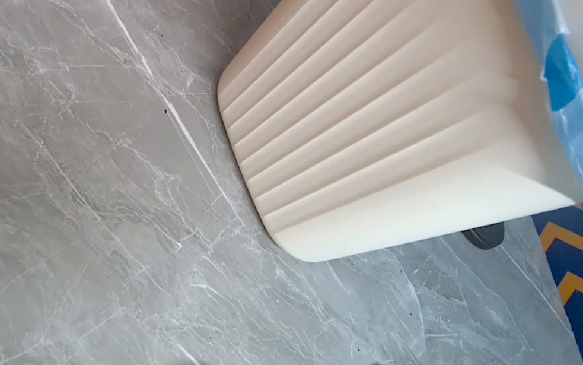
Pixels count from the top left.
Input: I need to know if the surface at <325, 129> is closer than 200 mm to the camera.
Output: No.
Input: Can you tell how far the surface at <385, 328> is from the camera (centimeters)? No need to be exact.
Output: That's 44 cm.
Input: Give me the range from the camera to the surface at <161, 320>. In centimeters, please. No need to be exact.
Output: Maybe 27 cm.
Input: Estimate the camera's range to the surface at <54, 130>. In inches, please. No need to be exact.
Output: It's about 10 in away.
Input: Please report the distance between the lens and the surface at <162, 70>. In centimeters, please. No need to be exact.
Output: It's about 35 cm away.
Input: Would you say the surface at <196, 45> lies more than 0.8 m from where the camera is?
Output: No.
